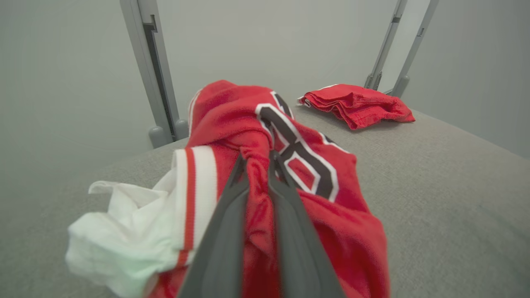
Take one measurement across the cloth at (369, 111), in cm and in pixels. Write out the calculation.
Real size ≈ 20.9 cm
Opposite edges: (304, 95), (410, 121)
Apparent size = √((410 − 304)² + (121 − 95)²) = 109 px
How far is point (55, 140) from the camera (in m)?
0.416
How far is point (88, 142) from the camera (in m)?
0.458
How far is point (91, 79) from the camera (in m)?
0.406
